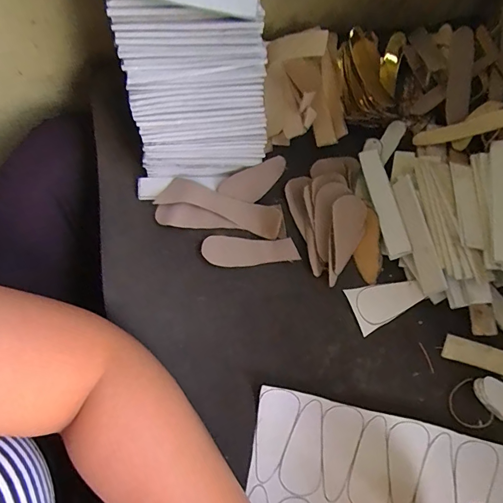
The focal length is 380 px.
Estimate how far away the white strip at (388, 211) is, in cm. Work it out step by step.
Edge pixels: (368, 150), (401, 257)
Actual size ≈ 10.3 cm
Size in the image = √((401 - 368)² + (257 - 150)²) = 112 px
Distance = focal length × actual size / size in the image = 380 × 10.3 / 112 = 34.9 cm
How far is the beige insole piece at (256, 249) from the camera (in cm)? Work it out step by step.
Edge pixels: (200, 251), (299, 255)
Actual size ≈ 8.9 cm
Size in the image = √((299 - 200)² + (255 - 251)²) = 99 px
Distance = focal length × actual size / size in the image = 380 × 8.9 / 99 = 34.2 cm
